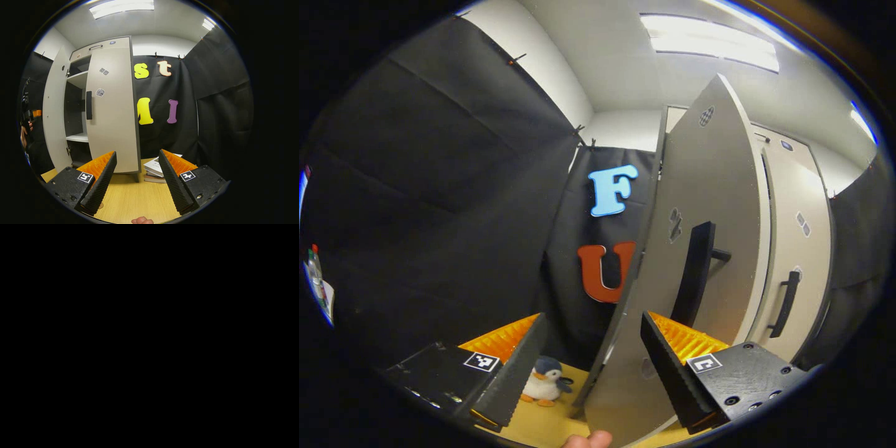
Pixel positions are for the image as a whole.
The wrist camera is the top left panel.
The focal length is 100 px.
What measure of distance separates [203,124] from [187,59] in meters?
0.990

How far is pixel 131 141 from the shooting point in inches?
14.62

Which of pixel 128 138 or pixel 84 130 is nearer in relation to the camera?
pixel 128 138

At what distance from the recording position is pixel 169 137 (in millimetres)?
997

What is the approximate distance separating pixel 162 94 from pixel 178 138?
59.1cm

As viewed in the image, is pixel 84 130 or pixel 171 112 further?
pixel 171 112

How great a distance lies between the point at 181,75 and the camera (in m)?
1.065

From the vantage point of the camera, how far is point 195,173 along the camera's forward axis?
0.209ft

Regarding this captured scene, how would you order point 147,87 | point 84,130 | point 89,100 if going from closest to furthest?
point 89,100
point 84,130
point 147,87

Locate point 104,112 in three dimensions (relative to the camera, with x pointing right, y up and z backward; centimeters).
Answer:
(-19.0, 0.2, -36.8)

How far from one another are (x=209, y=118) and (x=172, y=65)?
33.24 inches

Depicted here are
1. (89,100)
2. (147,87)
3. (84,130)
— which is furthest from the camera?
(147,87)

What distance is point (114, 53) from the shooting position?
1.376ft

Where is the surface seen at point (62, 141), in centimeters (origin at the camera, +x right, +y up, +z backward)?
(-52.8, -19.9, -34.6)

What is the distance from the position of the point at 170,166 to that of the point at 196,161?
4.189 feet

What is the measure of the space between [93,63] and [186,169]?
2.010 feet

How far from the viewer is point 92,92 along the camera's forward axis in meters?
0.368

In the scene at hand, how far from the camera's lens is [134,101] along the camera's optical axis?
15.78 inches

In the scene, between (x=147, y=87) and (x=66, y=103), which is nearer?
(x=66, y=103)

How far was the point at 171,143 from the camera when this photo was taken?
1.001 m

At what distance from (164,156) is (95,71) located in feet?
1.665

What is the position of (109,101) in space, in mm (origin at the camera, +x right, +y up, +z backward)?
(-171, 55, -376)

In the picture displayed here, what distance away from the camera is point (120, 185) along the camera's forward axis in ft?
1.078
